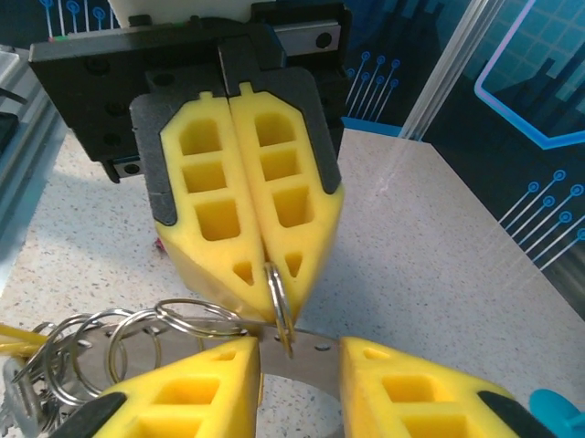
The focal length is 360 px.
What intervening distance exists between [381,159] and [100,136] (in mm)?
624

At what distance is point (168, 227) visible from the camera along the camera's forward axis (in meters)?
0.091

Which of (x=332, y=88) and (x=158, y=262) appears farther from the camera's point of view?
(x=158, y=262)

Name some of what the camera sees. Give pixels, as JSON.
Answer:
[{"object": "flat dark grey metal keyring", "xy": [302, 349]}]

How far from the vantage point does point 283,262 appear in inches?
3.67

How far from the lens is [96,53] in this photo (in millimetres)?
101

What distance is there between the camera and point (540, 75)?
23.75 inches

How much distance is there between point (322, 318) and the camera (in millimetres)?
377

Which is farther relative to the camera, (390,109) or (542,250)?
(390,109)

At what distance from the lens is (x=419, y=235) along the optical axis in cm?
54.2

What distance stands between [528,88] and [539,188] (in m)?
0.181

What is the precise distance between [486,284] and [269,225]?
50.5 cm

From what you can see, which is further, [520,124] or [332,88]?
[520,124]

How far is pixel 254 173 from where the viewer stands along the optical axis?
0.098 meters

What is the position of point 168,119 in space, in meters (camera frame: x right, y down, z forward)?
(-0.035, -0.029, 0.100)

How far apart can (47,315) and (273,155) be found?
294mm

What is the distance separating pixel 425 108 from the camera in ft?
2.678

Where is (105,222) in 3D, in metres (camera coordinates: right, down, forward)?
(-0.203, -0.001, 0.383)
